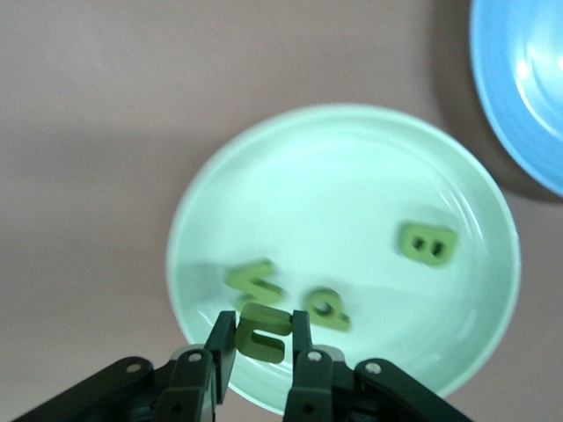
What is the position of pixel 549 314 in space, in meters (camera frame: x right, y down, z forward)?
(0.172, 0.065, 0.220)

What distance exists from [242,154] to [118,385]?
0.398 feet

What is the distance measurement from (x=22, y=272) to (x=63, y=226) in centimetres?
5.1

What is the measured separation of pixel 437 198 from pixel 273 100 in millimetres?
112

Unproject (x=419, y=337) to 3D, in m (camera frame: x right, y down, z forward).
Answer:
(0.089, 0.081, 0.225)

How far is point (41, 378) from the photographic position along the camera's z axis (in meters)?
0.262

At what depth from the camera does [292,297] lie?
224 mm

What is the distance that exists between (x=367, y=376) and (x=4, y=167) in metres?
0.250

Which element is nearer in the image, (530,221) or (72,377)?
(530,221)

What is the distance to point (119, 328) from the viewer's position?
0.246 m

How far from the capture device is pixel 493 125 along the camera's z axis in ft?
0.545

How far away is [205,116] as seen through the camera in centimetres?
20.2

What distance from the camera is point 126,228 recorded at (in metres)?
0.224

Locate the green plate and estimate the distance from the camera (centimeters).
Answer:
(352,176), 20.0 centimeters

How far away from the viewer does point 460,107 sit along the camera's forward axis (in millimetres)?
191

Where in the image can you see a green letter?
(249, 338)

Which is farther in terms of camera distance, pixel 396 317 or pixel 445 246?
pixel 396 317

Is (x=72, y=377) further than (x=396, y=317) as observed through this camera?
Yes

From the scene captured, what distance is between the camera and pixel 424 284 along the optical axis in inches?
8.48
